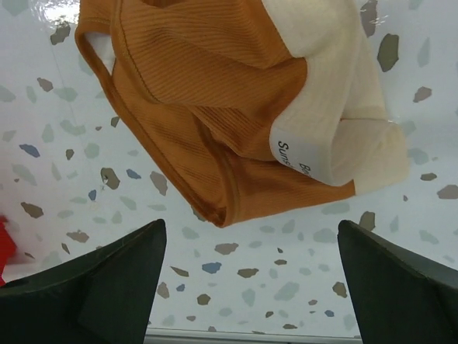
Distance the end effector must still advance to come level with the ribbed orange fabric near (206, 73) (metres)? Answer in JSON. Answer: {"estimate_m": 0.056}
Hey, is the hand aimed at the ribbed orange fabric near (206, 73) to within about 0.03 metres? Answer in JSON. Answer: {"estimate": false}
